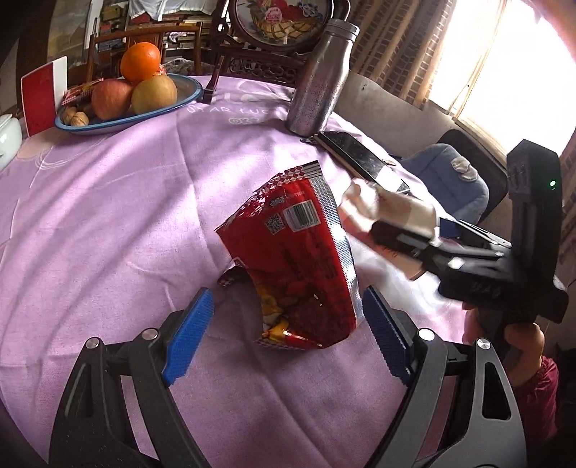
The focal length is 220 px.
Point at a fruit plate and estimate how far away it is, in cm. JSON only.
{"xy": [189, 88], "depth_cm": 35.0}
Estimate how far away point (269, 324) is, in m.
0.117
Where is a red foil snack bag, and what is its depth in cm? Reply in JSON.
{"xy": [287, 236], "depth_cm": 10.8}
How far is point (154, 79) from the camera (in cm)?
23.2
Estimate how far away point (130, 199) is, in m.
0.163
